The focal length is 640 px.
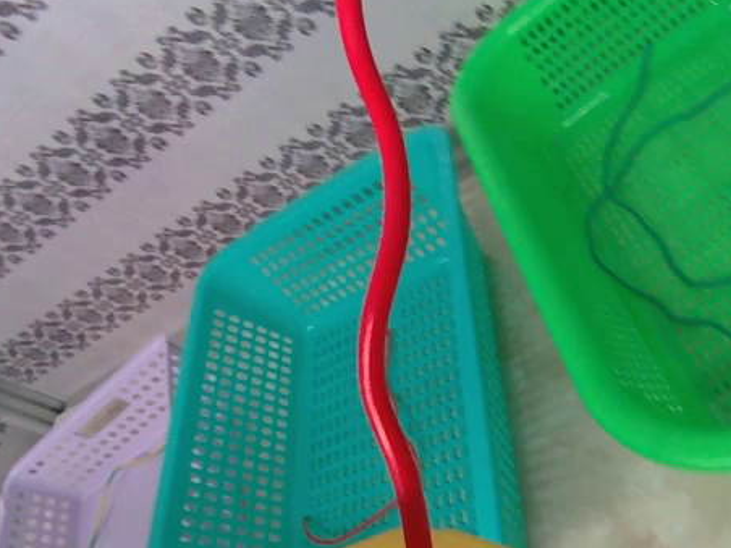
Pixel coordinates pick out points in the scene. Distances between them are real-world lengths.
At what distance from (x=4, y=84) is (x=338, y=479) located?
0.421 meters

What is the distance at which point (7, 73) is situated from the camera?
0.550m

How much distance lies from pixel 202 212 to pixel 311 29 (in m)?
0.229

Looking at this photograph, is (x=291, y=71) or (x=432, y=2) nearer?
(x=432, y=2)

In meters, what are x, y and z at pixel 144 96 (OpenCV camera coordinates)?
(-0.184, -0.149, 0.565)

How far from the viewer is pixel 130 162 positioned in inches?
24.25

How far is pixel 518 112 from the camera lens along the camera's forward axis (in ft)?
1.623

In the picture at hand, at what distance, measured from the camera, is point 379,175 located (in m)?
0.493

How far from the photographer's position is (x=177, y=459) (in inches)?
18.04

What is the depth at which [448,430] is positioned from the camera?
17.28 inches

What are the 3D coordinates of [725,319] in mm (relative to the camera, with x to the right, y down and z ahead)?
(209, 26, 350)

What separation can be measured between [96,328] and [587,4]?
0.653 meters

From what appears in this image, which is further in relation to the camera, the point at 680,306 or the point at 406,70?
the point at 406,70

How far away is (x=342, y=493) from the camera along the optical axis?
18.57 inches

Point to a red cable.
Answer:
(382, 283)

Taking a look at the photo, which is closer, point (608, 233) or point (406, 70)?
point (608, 233)

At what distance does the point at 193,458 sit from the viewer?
46.6 centimetres

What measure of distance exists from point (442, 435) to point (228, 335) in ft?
0.687
